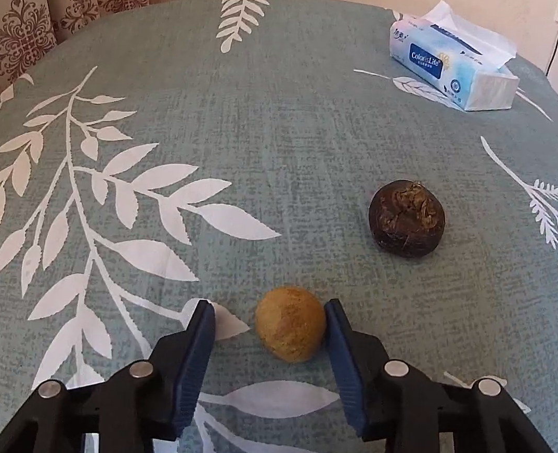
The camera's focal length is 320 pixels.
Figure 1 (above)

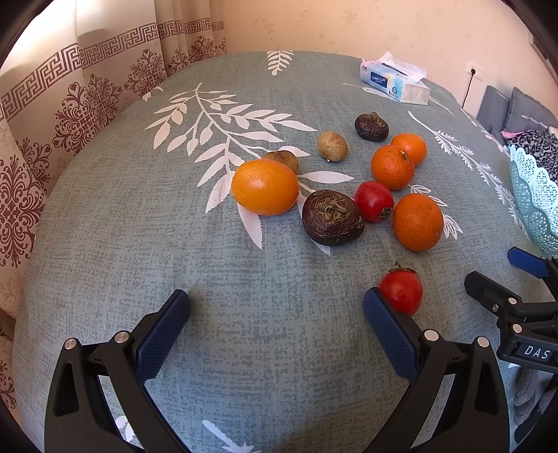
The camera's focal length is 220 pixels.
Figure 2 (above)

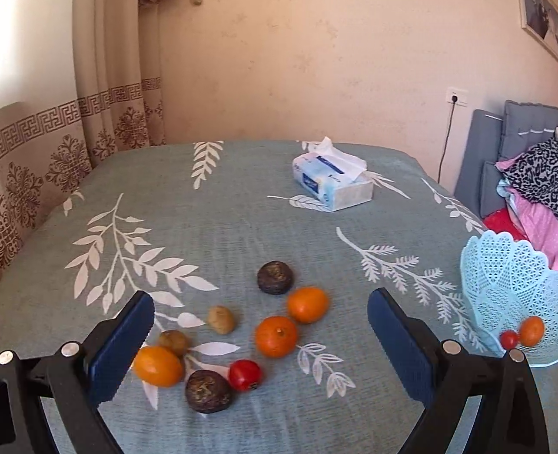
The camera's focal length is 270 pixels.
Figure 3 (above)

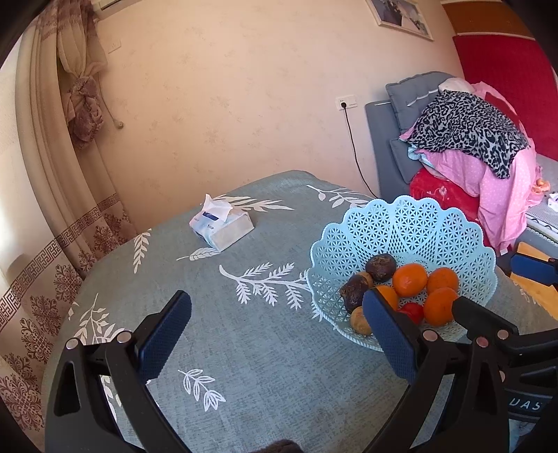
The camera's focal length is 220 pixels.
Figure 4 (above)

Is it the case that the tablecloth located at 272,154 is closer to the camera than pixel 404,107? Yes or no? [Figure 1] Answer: Yes
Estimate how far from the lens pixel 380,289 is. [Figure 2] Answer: The depth is 100 mm.
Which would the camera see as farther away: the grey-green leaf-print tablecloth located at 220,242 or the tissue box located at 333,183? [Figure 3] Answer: The tissue box lies farther out.
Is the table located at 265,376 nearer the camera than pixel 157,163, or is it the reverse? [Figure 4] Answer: The table located at 265,376 is the nearer one.
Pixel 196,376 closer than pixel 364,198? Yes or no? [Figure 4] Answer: Yes
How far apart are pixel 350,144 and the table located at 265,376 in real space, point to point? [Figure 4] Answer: Looks like 1491 mm.
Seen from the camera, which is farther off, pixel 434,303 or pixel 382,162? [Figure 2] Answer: Pixel 382,162 lies farther out.
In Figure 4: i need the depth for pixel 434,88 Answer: 1137 mm, roughly.
